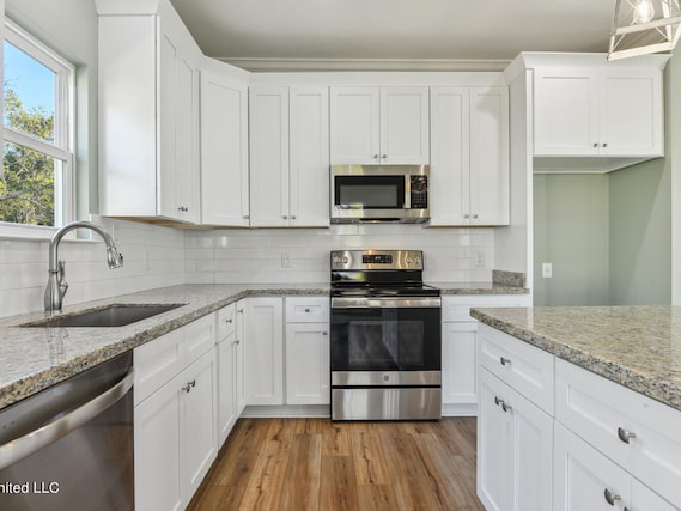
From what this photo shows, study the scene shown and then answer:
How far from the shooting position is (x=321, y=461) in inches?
83.4

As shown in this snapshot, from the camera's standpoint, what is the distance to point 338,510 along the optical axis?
1.72 m

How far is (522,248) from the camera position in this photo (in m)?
2.71

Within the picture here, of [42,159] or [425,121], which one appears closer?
[42,159]

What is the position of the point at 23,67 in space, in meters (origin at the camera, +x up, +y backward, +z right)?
(0.79, -1.64, -1.34)

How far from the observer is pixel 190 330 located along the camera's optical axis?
5.36 feet

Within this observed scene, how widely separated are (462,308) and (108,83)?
8.06ft

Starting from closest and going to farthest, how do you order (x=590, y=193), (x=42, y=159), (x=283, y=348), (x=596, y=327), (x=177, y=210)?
(x=596, y=327) → (x=42, y=159) → (x=177, y=210) → (x=283, y=348) → (x=590, y=193)

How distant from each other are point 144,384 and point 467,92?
2.77 m

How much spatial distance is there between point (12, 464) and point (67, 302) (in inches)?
49.1

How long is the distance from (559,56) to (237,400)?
3019mm

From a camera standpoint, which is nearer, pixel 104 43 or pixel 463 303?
pixel 104 43

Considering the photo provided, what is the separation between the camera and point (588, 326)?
1.22 meters

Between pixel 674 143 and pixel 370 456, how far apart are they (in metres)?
2.76

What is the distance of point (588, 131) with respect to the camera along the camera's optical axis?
2.62 m

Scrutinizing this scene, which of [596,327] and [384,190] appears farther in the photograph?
[384,190]

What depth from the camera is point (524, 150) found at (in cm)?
264

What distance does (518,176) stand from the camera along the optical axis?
108 inches

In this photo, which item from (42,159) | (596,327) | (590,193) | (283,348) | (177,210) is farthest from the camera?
(590,193)

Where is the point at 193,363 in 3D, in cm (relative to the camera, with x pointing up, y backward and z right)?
(-46, -167, -63)

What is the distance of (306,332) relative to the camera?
265 centimetres

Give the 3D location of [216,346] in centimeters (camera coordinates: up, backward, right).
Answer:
(-47, -201, -64)

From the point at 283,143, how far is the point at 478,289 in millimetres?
1713
